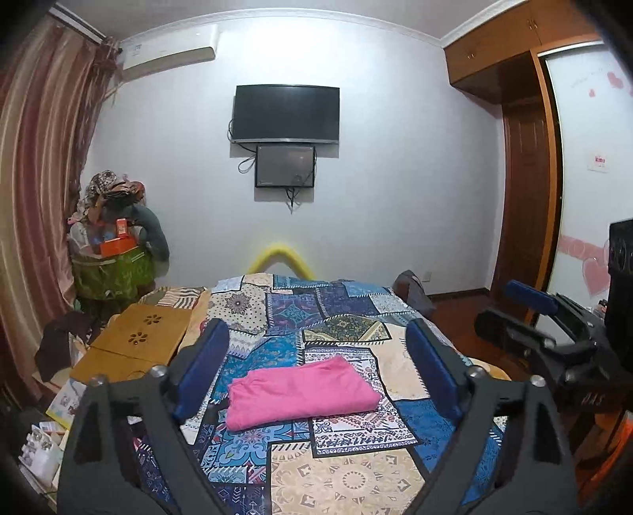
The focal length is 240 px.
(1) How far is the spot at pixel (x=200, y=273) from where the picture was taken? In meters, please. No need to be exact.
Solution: about 1.70 m
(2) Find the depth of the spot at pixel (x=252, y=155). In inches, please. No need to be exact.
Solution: about 61 in
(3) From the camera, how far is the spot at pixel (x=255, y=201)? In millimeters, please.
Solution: about 1640 mm
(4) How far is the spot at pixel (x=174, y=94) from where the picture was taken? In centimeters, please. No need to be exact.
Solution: about 131 cm
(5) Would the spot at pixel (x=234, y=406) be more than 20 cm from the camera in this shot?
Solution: yes
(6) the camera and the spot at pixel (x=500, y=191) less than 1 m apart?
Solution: no
